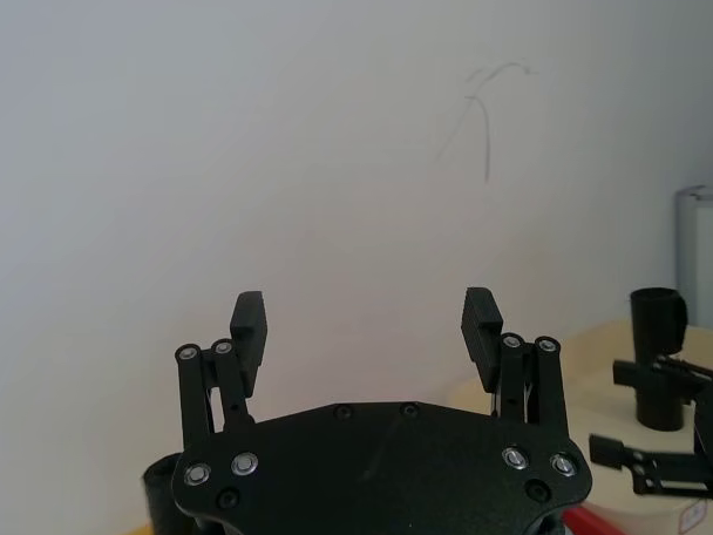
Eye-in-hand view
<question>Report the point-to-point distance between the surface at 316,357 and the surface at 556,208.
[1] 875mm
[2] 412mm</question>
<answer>2</answer>
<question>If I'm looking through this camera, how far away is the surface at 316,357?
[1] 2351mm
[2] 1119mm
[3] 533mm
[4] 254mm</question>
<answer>3</answer>
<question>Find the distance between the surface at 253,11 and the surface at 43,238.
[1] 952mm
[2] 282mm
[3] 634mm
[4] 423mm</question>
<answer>2</answer>
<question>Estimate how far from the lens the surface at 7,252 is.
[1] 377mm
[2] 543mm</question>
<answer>1</answer>
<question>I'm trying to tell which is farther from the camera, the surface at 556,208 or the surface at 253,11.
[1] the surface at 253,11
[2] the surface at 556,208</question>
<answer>2</answer>
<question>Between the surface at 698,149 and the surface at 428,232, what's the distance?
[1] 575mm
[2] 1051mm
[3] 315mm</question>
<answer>1</answer>
